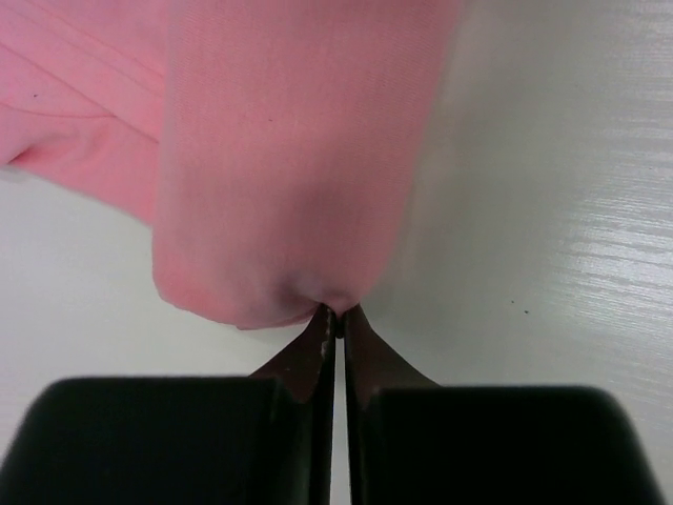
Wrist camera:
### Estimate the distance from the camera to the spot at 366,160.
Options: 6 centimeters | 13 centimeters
13 centimeters

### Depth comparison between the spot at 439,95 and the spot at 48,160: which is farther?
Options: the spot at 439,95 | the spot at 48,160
the spot at 48,160

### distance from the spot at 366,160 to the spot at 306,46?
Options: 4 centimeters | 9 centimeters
4 centimeters

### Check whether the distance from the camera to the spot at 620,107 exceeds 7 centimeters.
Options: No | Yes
Yes

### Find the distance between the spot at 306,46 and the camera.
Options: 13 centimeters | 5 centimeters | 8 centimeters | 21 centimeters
13 centimeters

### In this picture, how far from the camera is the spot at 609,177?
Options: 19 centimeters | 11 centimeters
11 centimeters

